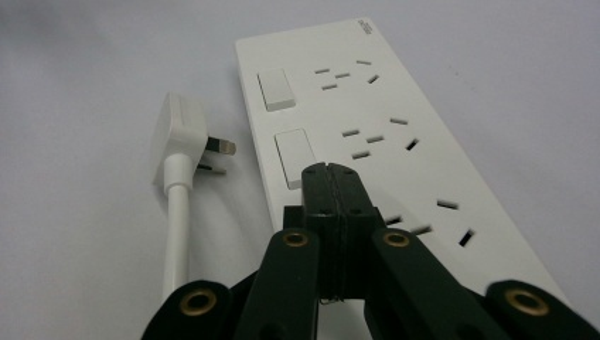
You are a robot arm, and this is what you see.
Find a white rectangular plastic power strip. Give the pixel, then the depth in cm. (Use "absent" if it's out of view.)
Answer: (396,133), 13.5 cm
